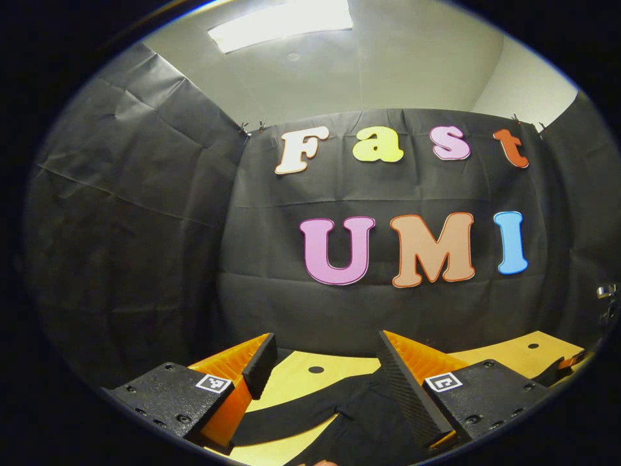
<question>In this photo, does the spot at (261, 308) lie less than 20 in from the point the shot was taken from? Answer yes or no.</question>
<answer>no</answer>
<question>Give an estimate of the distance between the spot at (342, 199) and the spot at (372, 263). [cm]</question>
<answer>about 31.9 cm</answer>
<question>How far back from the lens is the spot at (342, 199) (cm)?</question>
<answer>about 82.5 cm</answer>
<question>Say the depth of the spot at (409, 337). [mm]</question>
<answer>about 592 mm</answer>
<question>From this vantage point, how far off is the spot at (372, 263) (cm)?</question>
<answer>about 70.8 cm</answer>
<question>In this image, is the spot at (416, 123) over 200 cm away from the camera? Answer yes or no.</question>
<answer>no</answer>
